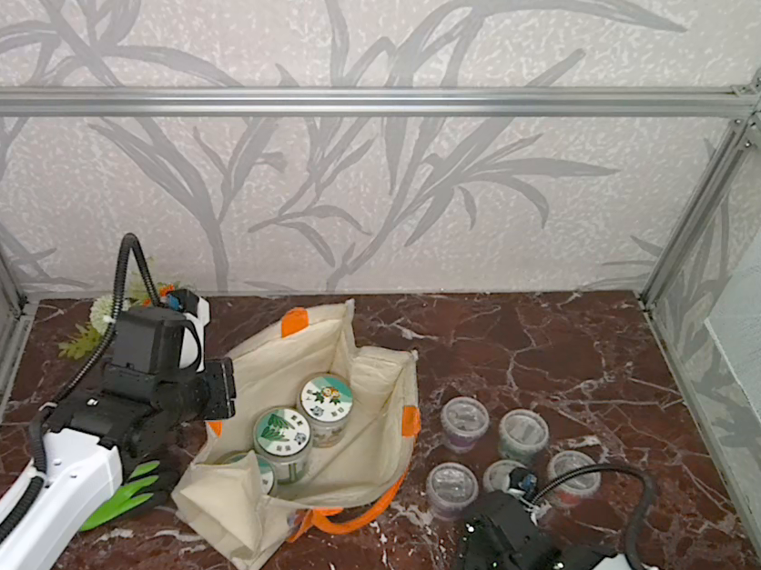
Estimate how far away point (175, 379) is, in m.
0.70
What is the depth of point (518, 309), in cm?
121.8
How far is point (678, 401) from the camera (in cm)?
109.2
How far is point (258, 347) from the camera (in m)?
0.86
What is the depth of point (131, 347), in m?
0.62
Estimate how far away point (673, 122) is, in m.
1.01
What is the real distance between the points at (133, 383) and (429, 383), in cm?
61.8
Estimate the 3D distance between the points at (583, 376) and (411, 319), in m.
0.30
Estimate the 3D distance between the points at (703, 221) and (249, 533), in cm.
89.5
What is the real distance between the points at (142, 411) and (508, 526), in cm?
39.0
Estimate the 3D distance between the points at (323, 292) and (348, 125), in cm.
34.2
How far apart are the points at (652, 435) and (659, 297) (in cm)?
32.7
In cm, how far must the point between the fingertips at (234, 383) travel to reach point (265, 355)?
6.0
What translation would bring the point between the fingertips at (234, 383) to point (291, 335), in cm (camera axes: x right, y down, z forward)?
7.1, -6.0, 2.9
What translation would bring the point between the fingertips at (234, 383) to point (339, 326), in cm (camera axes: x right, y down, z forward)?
13.5, -7.3, 6.1
